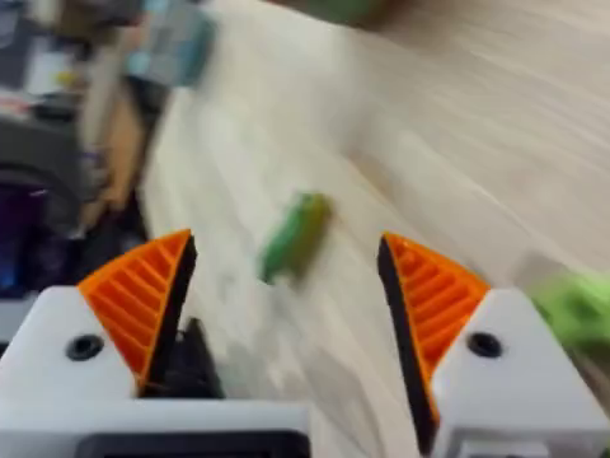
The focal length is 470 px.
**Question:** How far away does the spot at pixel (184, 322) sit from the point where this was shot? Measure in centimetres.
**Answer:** 61.2 centimetres

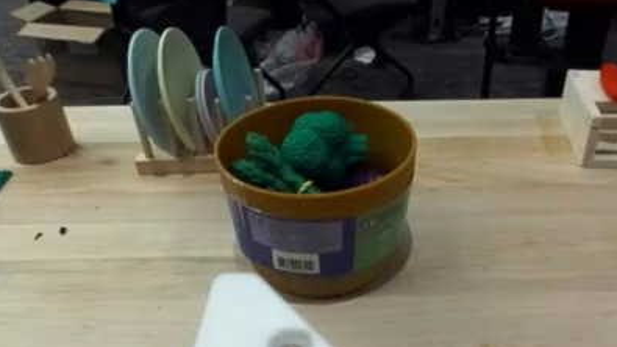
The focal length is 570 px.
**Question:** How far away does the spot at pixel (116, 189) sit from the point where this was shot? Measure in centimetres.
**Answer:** 54.4 centimetres

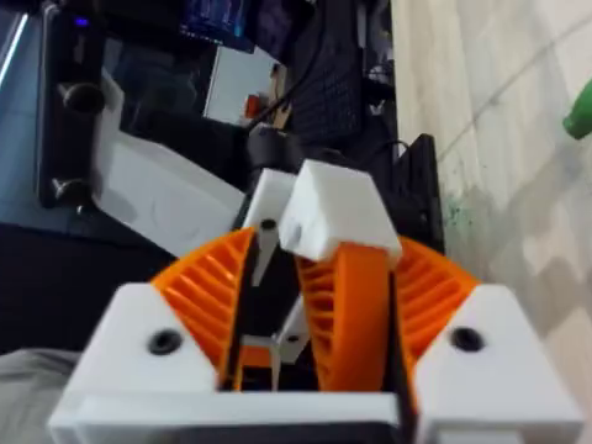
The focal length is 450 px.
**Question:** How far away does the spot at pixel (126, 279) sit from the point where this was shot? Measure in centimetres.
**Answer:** 181.9 centimetres

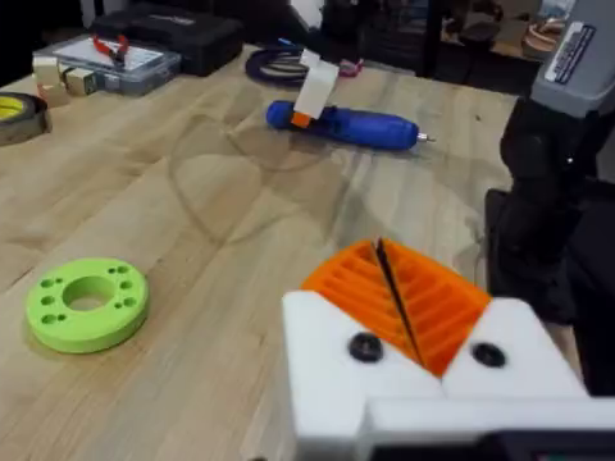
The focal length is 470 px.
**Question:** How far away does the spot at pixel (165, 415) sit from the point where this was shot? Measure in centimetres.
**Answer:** 29.5 centimetres

